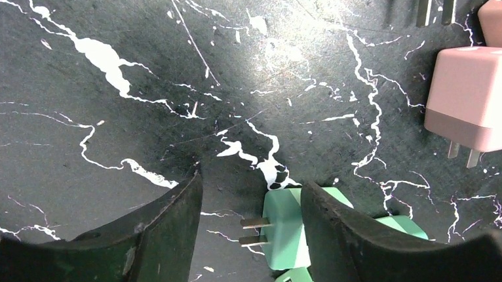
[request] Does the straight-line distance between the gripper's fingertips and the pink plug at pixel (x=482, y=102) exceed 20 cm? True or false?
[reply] false
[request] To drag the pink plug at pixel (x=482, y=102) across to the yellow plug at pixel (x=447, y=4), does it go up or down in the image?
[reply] up
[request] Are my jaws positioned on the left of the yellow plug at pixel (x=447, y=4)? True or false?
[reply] true
